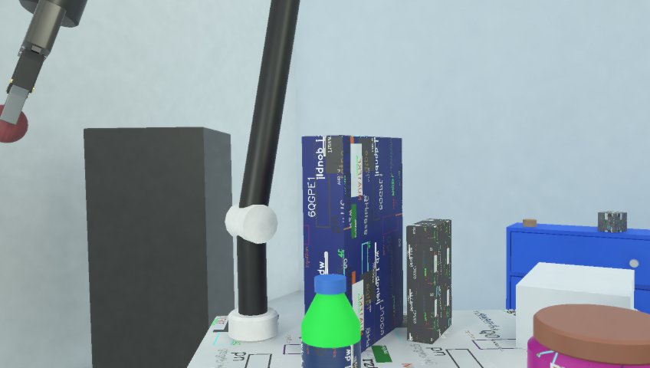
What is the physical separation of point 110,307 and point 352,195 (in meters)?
1.76

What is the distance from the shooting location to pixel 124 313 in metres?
2.16

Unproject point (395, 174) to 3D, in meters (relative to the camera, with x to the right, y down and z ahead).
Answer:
(0.103, -0.014, 0.817)

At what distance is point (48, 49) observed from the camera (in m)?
0.59

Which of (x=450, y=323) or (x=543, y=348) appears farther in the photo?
(x=450, y=323)

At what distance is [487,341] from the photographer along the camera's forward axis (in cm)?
76.5

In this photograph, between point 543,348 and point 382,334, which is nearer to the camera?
point 543,348

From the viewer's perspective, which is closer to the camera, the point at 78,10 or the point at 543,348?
the point at 543,348

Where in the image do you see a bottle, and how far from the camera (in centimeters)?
(330, 327), 50.3 centimeters

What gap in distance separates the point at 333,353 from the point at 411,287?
0.28 meters

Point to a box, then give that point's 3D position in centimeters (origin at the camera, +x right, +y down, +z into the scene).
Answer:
(428, 279), at (14.0, 12.9, 75.2)

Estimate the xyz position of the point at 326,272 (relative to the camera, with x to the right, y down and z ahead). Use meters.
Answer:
(0.001, 0.110, 0.693)

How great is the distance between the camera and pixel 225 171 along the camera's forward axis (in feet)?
8.82

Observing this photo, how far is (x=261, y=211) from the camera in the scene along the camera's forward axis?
77.2cm

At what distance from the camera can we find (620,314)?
370 mm

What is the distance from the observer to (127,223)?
2.14 m

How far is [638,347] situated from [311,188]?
435mm

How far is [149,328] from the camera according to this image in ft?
7.10

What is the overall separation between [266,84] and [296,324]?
36.3cm
